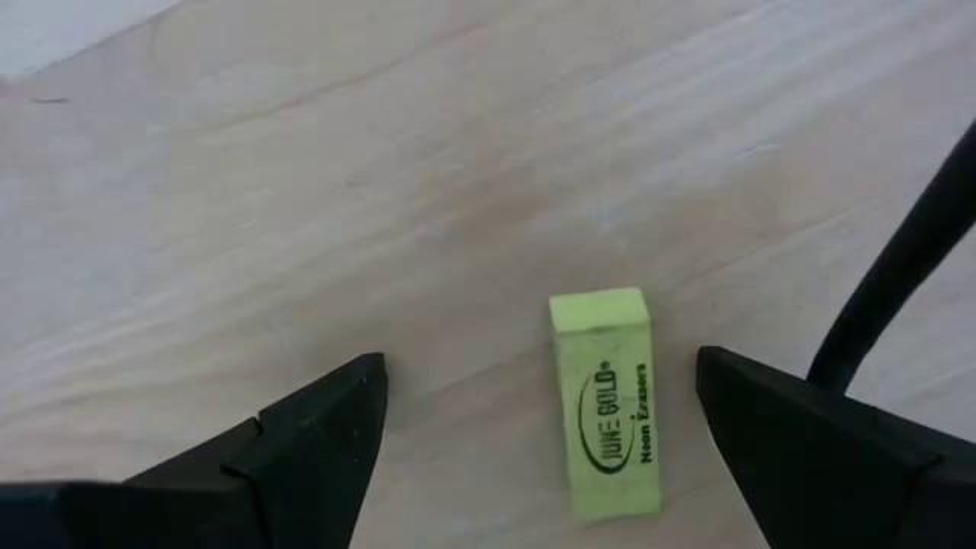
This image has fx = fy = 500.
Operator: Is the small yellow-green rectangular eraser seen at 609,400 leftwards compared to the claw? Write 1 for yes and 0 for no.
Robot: 0
